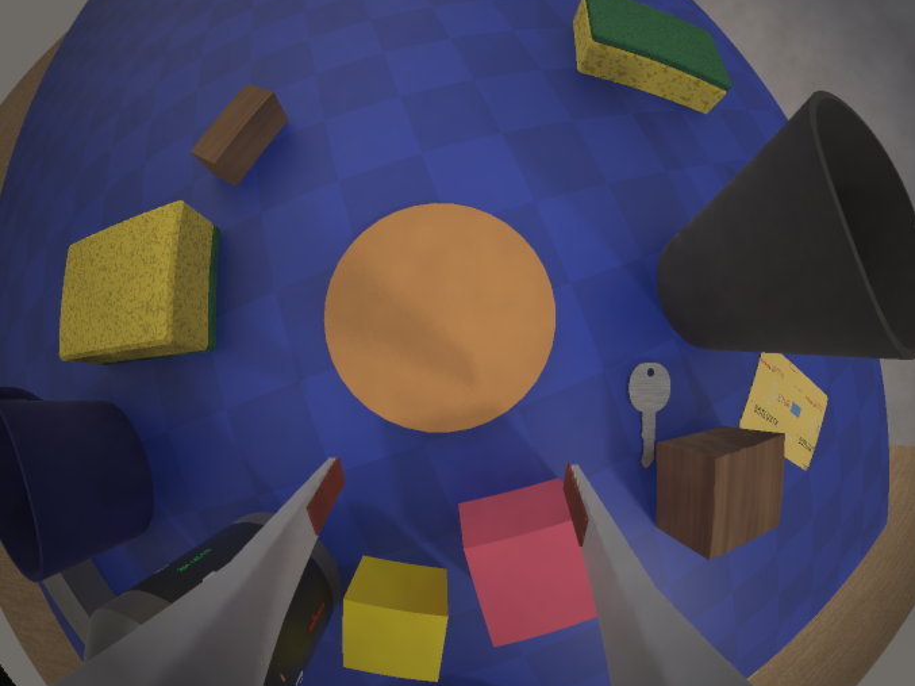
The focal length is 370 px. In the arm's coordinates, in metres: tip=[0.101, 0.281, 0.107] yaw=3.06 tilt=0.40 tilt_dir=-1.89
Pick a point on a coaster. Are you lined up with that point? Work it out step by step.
Coaster: at (439, 317)
Where the gripper would land: (449, 452)
Gap right in the picture: about -0.005 m
Gap up in the picture: about 0.056 m
Picture right, in the arm's axes = (cos(yaw), sin(yaw)) = (cos(3.06), sin(3.06)) = (-0.997, 0.082)
Picture up, in the arm's axes = (-sin(yaw), cos(yaw)) = (-0.082, -0.997)
Move = gap right * picture right + gap up * picture up = -0.005 * (-0.997, 0.082) + 0.056 * (-0.082, -0.997) = (0.000, -0.056) m
New position = tip + move = (0.101, 0.281) + (0.000, -0.056) = (0.101, 0.225) m
Distance to move = sqrt(0.000^2 + (-0.056)^2) = 0.056 m
Lined up (within 0.02 m)? 0.056 >= 0.02, so no
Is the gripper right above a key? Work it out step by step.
Key: at (648, 402)
Where the gripper would land: (449, 452)
Gap right in the picture: about 0.090 m
Gap up in the picture: about 0.019 m
Picture right, in the arm's axes = (cos(yaw), sin(yaw)) = (cos(3.06), sin(3.06)) = (-0.997, 0.082)
Picture up, in the arm's axes = (-sin(yaw), cos(yaw)) = (-0.082, -0.997)
Move = gap right * picture right + gap up * picture up = 0.090 * (-0.997, 0.082) + 0.019 * (-0.082, -0.997) = (-0.091, -0.012) m
New position = tip + move = (0.101, 0.281) + (-0.091, -0.012) = (0.010, 0.269) m
Distance to move = sqrt((-0.091)^2 + (-0.012)^2) = 0.092 m
Lined up (within 0.02 m)? 0.092 >= 0.02, so no
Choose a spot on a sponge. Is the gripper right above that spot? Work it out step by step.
Sponge: at (142, 290)
Where the gripper would land: (449, 452)
Gap right in the picture: about -0.133 m
Gap up in the picture: about 0.059 m
Picture right, in the arm's axes = (cos(yaw), sin(yaw)) = (cos(3.06), sin(3.06)) = (-0.997, 0.082)
Picture up, in the arm's axes = (-sin(yaw), cos(yaw)) = (-0.082, -0.997)
Move = gap right * picture right + gap up * picture up = -0.133 * (-0.997, 0.082) + 0.059 * (-0.082, -0.997) = (0.128, -0.070) m
New position = tip + move = (0.101, 0.281) + (0.128, -0.070) = (0.229, 0.211) m
Distance to move = sqrt(0.128^2 + (-0.070)^2) = 0.146 m
Lined up (within 0.02 m)? 0.146 >= 0.02, so no
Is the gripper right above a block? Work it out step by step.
Block: at (241, 134)
Where the gripper would land: (449, 452)
Gap right in the picture: about -0.108 m
Gap up in the picture: about 0.141 m
Picture right, in the arm's axes = (cos(yaw), sin(yaw)) = (cos(3.06), sin(3.06)) = (-0.997, 0.082)
Picture up, in the arm's axes = (-sin(yaw), cos(yaw)) = (-0.082, -0.997)
Move = gap right * picture right + gap up * picture up = -0.108 * (-0.997, 0.082) + 0.141 * (-0.082, -0.997) = (0.096, -0.149) m
New position = tip + move = (0.101, 0.281) + (0.096, -0.149) = (0.197, 0.132) m
Distance to move = sqrt(0.096^2 + (-0.149)^2) = 0.177 m
Lined up (within 0.02 m)? 0.177 >= 0.02, so no
